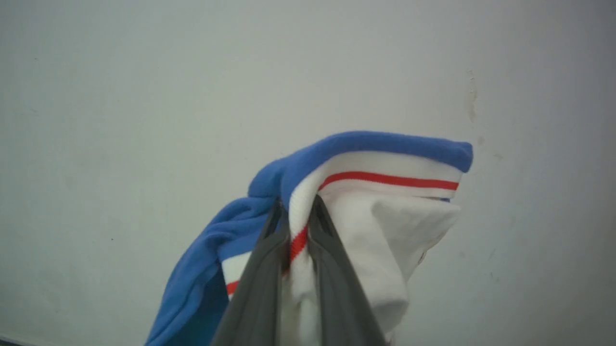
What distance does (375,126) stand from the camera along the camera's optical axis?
44.3 cm

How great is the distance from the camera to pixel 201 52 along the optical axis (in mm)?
442

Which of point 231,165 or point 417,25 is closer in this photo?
point 417,25

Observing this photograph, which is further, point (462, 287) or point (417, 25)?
point (462, 287)

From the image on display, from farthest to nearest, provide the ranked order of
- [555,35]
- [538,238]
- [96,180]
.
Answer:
[96,180], [538,238], [555,35]

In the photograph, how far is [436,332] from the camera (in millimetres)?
533

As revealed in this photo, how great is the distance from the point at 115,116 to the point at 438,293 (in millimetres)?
789

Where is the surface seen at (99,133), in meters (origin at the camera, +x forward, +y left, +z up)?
(0.508, 0.452, 0.072)

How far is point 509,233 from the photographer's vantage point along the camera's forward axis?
45.6 cm

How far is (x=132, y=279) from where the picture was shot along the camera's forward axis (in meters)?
0.61

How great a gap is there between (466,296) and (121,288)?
85.5 centimetres

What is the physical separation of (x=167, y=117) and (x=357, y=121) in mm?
380

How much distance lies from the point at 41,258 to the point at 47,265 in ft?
0.09

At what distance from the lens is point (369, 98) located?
0.43m

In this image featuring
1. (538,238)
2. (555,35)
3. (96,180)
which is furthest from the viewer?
(96,180)

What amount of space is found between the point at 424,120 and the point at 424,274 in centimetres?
32.3

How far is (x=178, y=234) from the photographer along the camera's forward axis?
55.2 cm

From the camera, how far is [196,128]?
1.577 feet

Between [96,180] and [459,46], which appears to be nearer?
[459,46]

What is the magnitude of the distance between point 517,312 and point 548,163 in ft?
1.09

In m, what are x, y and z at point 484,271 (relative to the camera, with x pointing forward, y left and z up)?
(0.480, -0.370, -0.219)

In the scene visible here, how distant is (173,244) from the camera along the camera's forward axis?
0.56 m

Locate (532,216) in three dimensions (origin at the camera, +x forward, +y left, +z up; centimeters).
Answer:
(44.5, -44.0, -9.9)
